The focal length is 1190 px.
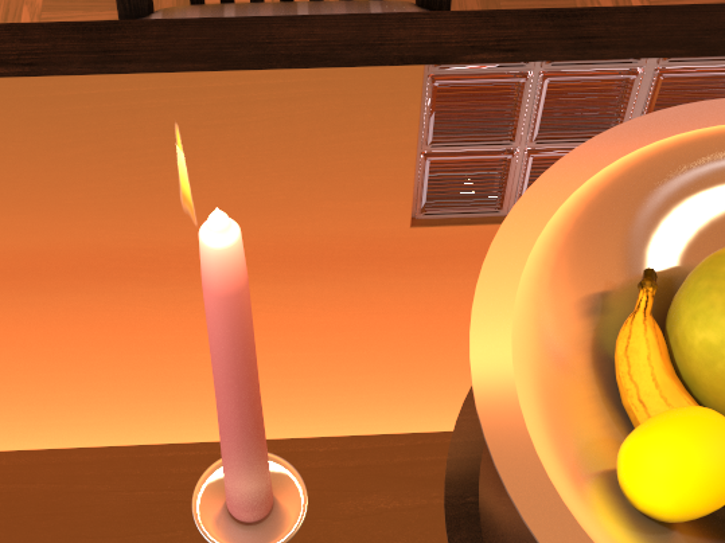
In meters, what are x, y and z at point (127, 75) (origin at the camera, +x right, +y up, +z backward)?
(-0.14, 0.12, -0.73)

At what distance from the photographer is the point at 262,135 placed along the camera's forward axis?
70 centimetres

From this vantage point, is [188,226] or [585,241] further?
[188,226]

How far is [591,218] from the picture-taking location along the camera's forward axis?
1.90ft

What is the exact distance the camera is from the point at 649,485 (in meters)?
0.48

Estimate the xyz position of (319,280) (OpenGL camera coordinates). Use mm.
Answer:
(-23, -5, -637)

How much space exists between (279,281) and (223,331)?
317 millimetres

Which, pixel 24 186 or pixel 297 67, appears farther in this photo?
pixel 297 67

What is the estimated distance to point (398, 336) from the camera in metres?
0.62

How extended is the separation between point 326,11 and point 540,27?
30cm

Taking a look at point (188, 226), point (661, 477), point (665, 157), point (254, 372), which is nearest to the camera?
point (254, 372)

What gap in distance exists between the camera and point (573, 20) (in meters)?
0.77

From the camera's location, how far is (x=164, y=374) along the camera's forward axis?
599mm

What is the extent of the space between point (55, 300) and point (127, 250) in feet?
0.16

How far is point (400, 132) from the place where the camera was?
705 mm

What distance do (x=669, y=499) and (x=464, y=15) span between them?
395mm

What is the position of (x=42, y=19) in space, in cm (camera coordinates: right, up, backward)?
(-43, 34, -162)

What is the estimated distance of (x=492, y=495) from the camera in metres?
0.56

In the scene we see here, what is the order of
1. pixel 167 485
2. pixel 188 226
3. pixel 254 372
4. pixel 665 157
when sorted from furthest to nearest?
pixel 188 226 > pixel 665 157 > pixel 167 485 > pixel 254 372

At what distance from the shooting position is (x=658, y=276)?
1.92 ft

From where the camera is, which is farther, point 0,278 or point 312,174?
point 312,174

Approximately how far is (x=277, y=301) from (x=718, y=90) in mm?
310

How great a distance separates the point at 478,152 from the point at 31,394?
0.94ft
